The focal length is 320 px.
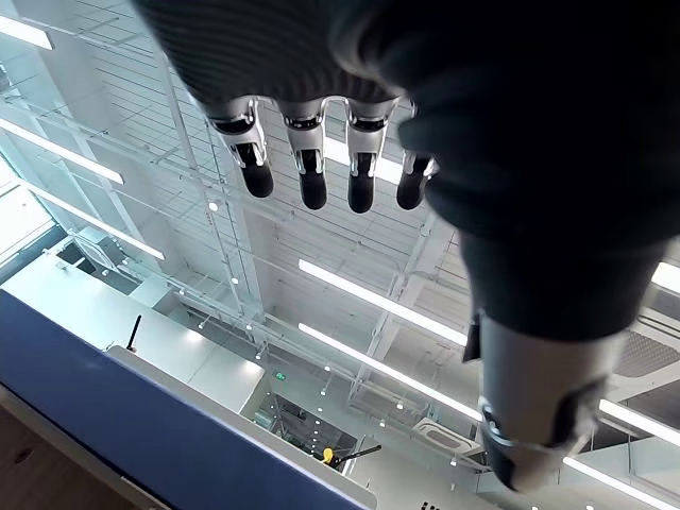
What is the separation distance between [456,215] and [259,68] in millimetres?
45

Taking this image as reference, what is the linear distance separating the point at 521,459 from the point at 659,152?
0.281 feet

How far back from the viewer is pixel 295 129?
0.117 meters

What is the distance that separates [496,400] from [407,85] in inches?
2.77

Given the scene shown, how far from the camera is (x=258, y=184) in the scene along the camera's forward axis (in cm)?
14.7

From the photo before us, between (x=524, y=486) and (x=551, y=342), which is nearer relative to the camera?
(x=551, y=342)

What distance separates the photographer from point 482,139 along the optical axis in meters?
0.043

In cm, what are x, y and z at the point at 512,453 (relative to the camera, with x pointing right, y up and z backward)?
(4.5, -5.2, -8.9)

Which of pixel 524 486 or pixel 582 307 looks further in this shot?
pixel 524 486

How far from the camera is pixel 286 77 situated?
2.41 inches

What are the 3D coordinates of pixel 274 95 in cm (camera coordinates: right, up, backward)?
(-1.6, 3.5, -6.7)

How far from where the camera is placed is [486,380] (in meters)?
0.073

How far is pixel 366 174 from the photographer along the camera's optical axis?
14.5 centimetres

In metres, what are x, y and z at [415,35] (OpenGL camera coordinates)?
(0.008, 0.029, -0.041)

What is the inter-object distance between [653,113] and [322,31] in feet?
0.148

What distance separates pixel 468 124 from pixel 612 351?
39 millimetres

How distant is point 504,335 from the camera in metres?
0.051

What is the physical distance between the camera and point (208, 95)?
0.067m

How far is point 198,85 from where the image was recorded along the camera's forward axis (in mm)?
65

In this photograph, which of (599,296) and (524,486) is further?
(524,486)
